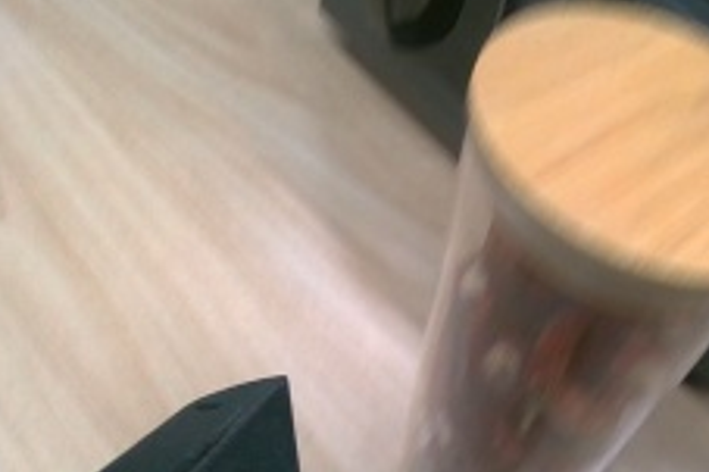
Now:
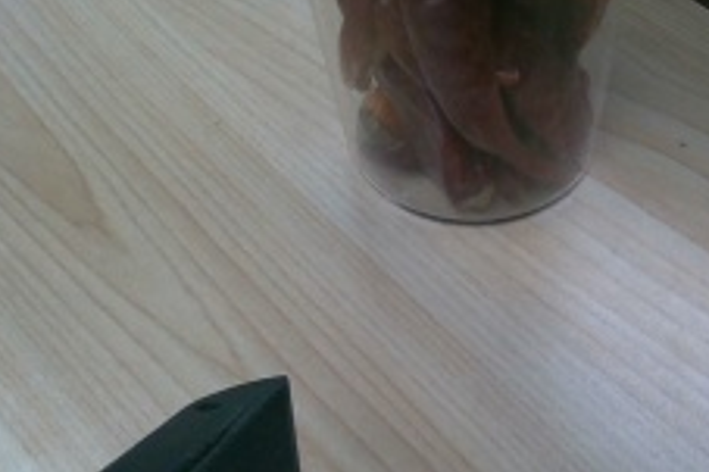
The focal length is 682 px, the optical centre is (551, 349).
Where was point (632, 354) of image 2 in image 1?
out of view
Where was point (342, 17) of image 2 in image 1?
[436, 448]
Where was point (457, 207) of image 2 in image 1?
out of view
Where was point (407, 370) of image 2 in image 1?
out of view
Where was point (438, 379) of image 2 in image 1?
out of view
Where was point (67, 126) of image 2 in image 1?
hidden
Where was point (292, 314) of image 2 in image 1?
out of view
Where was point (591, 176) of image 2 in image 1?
out of view
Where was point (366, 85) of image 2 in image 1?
out of view
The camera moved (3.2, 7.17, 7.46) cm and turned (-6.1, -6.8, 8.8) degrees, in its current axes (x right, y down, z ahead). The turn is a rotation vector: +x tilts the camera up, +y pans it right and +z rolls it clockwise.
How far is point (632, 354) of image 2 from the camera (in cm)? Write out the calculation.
Same point in image 1: out of view, so can't triangulate
Depth ≈ 15.1 cm
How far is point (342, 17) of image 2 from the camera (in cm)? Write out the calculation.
Same point in image 1: (436, 448)
Lens distortion: small
Corrected for the turn = (436, 448) rotated by (6.1, 6.8, -8.8) degrees = (529, 384)
Disparity in y = 384 - 17 = 367 px
Pixels from centre = 384 - 349 = 35 px
Depth = (focal length * move down - pixels from centre * move ahead) / disparity = (682 * 7.17 - 35 * 7.46) / 367 = (4889.94 - 261.1) / 367 = 4628.84 / 367 = 12.6 cm
